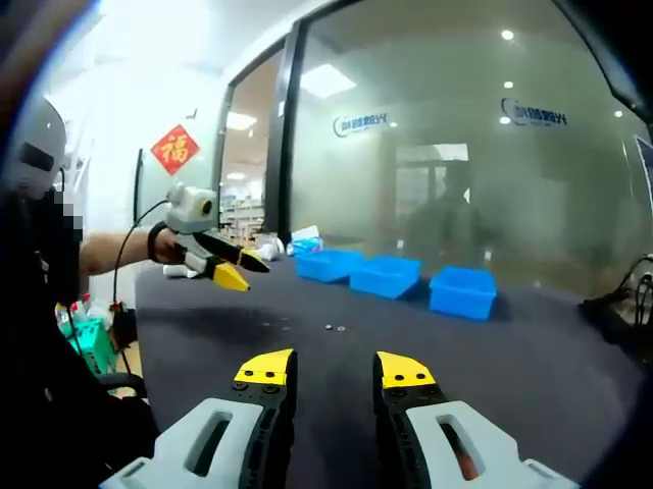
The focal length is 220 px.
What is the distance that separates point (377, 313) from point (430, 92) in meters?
0.71

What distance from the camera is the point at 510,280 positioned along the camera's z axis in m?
0.47

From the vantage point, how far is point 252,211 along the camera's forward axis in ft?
4.54

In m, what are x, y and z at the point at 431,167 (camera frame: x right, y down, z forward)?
(0.293, -0.260, 0.589)

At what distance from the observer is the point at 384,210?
71.2 cm

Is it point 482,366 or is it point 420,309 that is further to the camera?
point 420,309

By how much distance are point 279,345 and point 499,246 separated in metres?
0.60

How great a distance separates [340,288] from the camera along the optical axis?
0.47m

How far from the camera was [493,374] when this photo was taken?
159 millimetres

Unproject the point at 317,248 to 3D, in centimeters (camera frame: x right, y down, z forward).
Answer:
(-6.9, -1.2, 80.1)

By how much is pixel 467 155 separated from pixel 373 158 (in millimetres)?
327

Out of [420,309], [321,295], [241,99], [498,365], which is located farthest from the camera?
[241,99]

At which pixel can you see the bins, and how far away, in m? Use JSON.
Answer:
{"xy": [386, 276], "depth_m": 0.403}

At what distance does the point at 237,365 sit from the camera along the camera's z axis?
0.19 m

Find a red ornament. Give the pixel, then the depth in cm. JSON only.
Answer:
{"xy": [174, 149], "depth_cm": 123.0}

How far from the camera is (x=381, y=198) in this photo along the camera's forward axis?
2.338ft

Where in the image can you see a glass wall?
(459, 153)

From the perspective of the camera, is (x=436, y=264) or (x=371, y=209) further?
(x=371, y=209)

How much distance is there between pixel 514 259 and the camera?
0.46 m

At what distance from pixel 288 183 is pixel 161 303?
82.0 centimetres
